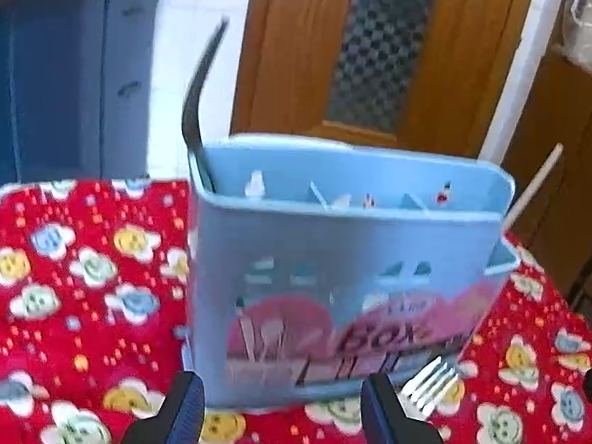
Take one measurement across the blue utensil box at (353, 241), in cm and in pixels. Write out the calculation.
True size ≈ 14.2 cm
Opposite edges: (349, 396), (356, 147)
Apparent size = √((356 − 349)² + (396 − 147)²) = 249 px
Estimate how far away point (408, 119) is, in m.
1.35
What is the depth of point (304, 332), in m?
0.21
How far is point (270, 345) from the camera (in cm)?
20.9
